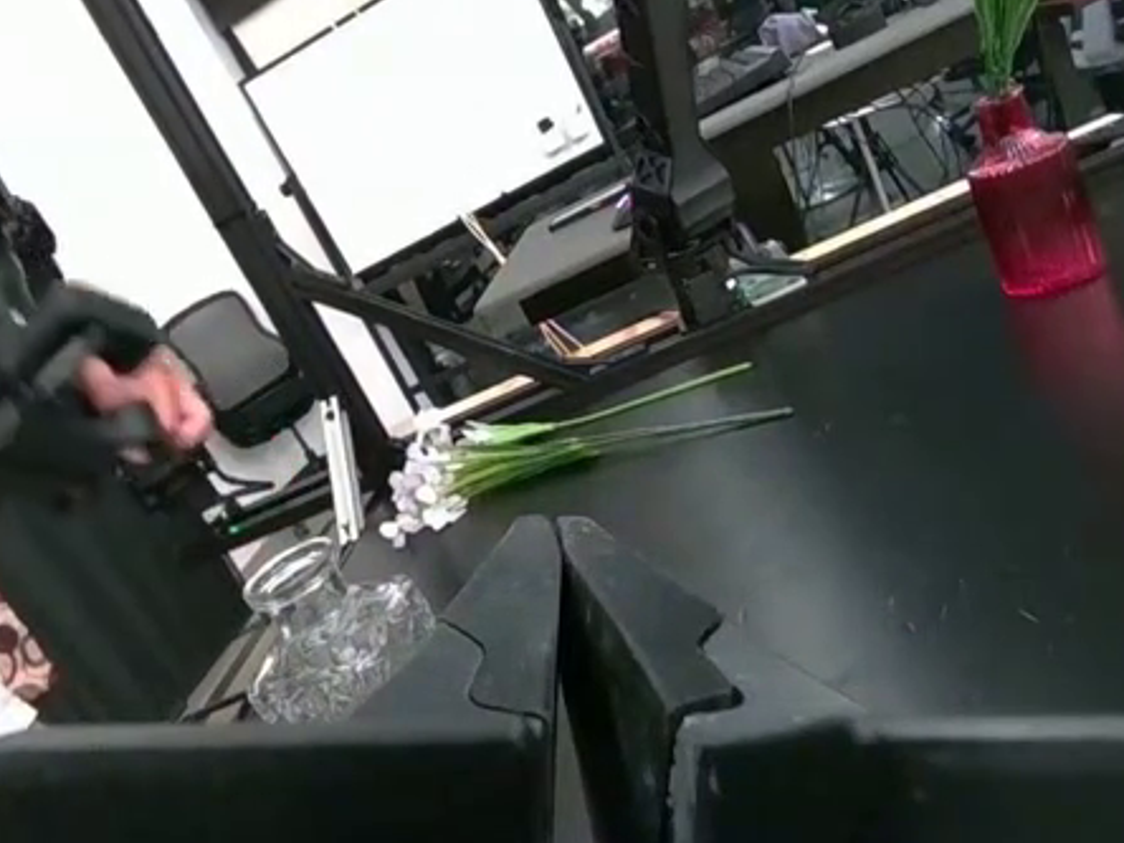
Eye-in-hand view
Question: A point further along the ray from the red vase at [1034, 206] past the small vase at [353, 626] lies on which side of the small vase at [353, 626], right or left? Format: JSON
Answer: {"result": "left"}

Question: Which direction, as seen by the camera, would carry the red vase at [1034, 206] toward the small vase at [353, 626] rather than away from it: right or left? Format: JSON
Answer: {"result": "left"}

